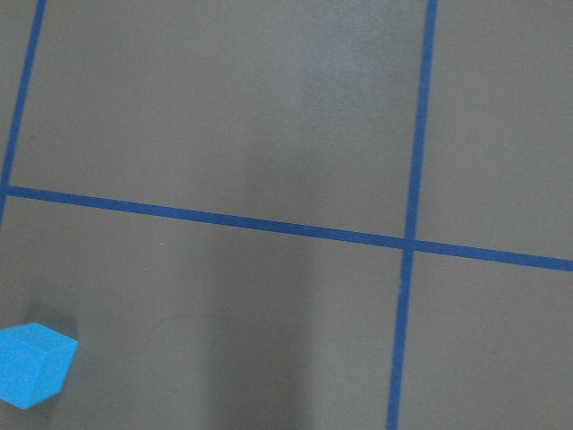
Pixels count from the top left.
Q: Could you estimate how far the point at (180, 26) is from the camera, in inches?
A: 17 inches.
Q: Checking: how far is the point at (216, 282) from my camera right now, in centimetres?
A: 39 centimetres.
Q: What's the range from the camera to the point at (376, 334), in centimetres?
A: 37 centimetres.
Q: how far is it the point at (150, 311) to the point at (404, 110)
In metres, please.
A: 0.31 metres.
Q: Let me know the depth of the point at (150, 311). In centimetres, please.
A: 39 centimetres.
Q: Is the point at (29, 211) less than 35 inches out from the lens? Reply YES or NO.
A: YES.
